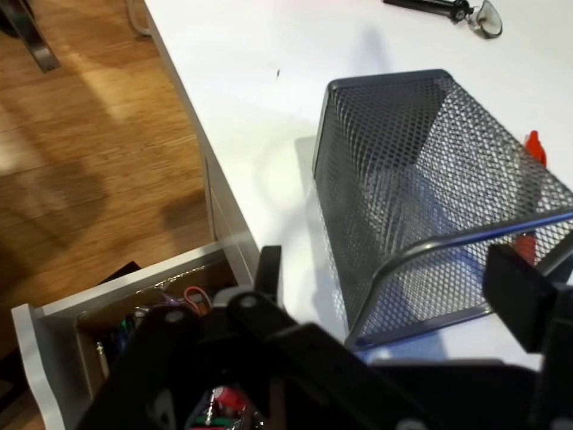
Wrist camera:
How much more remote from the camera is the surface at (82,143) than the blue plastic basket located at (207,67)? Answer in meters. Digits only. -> No blue plastic basket in view
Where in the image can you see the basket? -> (396,143)
